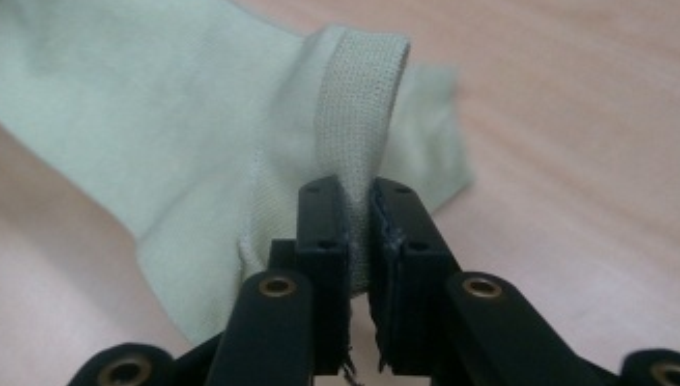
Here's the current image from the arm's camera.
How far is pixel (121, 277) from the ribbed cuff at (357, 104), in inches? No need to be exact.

6in.

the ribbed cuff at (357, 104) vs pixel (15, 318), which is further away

Pixel (15, 318).

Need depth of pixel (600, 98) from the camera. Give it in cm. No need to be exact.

25cm.

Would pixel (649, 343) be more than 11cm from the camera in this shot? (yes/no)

Yes.

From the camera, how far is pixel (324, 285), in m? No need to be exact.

0.08m.

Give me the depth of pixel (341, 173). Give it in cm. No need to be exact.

10cm.

